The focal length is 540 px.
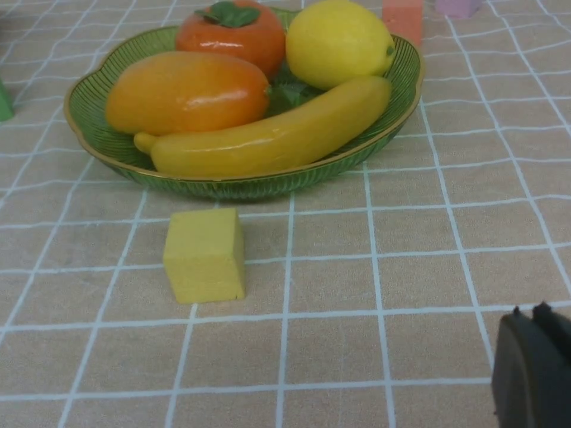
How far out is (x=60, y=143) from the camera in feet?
1.40

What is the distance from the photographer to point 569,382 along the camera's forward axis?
82 mm

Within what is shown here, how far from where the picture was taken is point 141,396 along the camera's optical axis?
0.831 ft

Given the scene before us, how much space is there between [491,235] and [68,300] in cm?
24.0

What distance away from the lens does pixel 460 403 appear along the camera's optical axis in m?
0.23

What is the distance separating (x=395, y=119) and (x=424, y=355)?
6.82 inches

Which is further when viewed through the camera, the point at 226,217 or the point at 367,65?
the point at 367,65

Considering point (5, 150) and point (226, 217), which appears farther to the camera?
point (5, 150)

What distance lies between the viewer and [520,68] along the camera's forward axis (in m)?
0.45

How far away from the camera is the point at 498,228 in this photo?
1.008 feet

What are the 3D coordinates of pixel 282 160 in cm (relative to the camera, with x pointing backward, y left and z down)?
(-33.5, 0.2, -3.3)

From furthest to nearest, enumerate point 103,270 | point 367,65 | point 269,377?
point 367,65
point 103,270
point 269,377

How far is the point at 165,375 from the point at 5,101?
12.24 inches

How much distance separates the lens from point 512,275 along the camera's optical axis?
280 millimetres

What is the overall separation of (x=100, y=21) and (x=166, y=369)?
472 mm

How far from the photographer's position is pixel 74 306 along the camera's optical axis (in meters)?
0.30

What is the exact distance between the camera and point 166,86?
0.35 m

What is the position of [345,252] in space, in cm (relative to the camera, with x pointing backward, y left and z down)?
(-30.7, -3.5, 2.2)

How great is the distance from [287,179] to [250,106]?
0.217ft

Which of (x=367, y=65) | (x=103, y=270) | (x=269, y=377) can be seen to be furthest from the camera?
(x=367, y=65)

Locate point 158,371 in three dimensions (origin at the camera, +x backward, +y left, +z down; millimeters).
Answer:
(-263, 61, 75)

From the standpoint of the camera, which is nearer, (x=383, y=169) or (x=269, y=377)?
(x=269, y=377)

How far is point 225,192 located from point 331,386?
133mm
